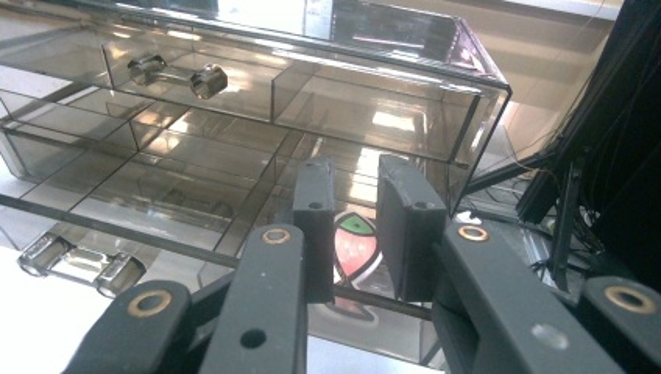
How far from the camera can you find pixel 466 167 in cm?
13.0

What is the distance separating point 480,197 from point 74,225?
4.332 ft

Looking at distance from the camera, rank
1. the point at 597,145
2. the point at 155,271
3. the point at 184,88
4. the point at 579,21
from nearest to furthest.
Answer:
the point at 155,271 → the point at 184,88 → the point at 597,145 → the point at 579,21

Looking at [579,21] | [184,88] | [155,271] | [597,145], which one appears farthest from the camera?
[579,21]

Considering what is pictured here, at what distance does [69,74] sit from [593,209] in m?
1.33

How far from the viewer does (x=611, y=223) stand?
1.01m

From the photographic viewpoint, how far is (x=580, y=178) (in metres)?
1.01

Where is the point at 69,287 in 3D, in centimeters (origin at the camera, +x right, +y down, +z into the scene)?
(-11.5, 4.4, 14.9)

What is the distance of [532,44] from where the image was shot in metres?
1.17

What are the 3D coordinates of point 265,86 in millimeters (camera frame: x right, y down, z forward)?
(-24, -39, 130)

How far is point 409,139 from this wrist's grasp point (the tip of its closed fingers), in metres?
0.04

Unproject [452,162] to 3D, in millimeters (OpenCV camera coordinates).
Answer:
(48, -10, 132)

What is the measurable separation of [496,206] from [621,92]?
486mm

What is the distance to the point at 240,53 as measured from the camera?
0.409 feet

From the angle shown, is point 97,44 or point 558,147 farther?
point 558,147

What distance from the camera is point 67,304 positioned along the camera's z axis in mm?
143

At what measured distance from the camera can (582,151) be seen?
100.8 centimetres

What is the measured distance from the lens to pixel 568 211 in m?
1.02

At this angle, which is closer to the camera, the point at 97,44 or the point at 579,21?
the point at 97,44

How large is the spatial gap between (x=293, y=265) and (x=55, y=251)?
0.283ft

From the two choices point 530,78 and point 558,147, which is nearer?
point 558,147

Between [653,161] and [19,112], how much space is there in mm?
1287

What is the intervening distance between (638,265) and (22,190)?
131.1 centimetres

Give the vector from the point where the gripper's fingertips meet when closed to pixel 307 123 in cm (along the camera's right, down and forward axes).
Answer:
(-1.8, -3.4, 2.5)

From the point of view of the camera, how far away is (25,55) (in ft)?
0.48

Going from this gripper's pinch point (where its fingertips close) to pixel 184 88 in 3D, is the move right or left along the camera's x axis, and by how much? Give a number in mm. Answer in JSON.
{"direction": "left", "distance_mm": 65}

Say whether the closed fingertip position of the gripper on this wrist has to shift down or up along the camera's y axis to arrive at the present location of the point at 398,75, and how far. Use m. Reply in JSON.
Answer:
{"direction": "up", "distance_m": 0.048}
